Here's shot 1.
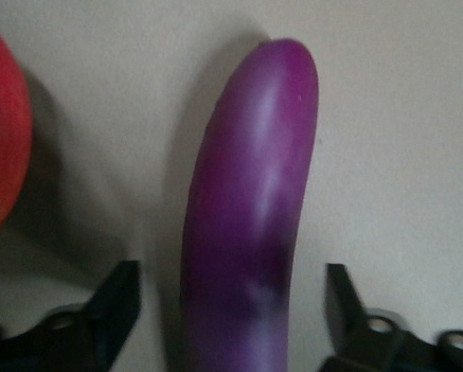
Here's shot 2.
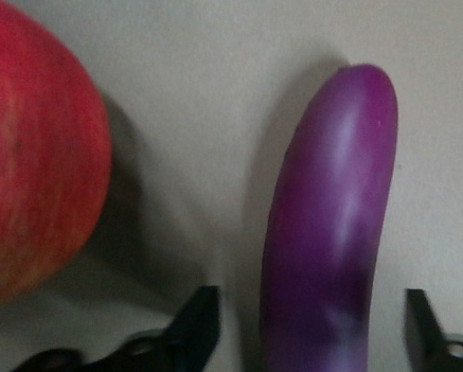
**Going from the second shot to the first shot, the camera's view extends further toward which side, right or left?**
right

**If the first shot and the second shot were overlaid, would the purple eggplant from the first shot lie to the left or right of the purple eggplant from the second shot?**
left

